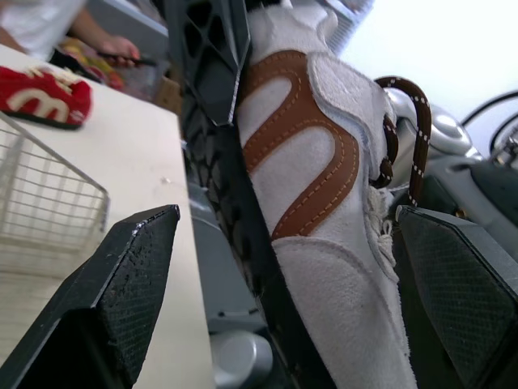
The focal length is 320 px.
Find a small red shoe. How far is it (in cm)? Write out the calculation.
Position in the image: (40, 96)
Edge pixels: (40, 122), (48, 69)
Span in the image = sqrt((48 - 40)^2 + (122 - 69)^2) = 54 px
Real span ≈ 7.4 cm
Distance from the camera = focal length * real span / span in the image = 320 * 7.4 / 54 = 43.9 cm
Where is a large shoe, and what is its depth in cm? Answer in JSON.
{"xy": [301, 211], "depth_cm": 9.0}
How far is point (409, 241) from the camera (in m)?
0.089
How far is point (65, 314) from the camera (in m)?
0.055
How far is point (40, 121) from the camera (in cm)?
43.9
